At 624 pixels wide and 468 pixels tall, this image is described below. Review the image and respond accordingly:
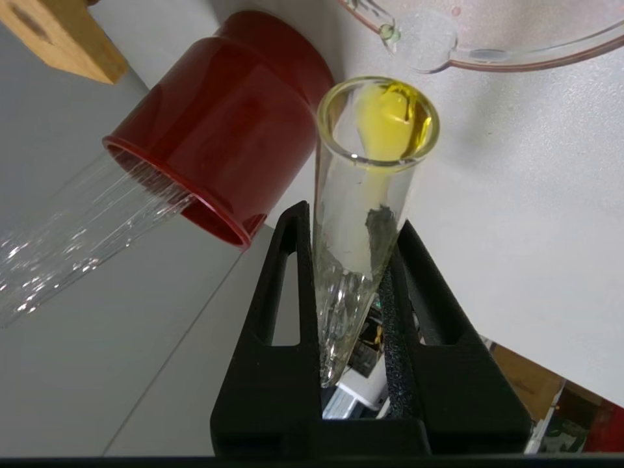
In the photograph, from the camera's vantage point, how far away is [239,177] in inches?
6.87

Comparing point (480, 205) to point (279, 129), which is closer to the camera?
point (279, 129)

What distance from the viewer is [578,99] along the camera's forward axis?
0.461 feet

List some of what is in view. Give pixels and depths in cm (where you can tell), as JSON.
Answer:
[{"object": "container", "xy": [546, 57]}, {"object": "dark red cup", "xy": [221, 130], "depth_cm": 17.0}]

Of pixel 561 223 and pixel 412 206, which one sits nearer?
pixel 561 223

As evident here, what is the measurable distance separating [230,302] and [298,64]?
1.604ft

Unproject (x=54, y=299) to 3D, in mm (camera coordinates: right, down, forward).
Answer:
(-241, 62, 387)

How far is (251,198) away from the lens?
18.1 cm

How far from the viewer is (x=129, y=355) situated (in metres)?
0.497

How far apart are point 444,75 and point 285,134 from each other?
0.232ft

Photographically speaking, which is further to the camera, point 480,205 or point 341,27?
point 480,205

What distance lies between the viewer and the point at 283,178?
0.197 meters

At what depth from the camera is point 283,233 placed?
0.118 meters

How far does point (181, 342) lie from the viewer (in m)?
0.569

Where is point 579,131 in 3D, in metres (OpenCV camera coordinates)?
(0.097, -0.037, 0.151)

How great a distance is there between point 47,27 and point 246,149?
0.084 meters

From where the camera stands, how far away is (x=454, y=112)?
0.593ft

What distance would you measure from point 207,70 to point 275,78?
0.029 metres
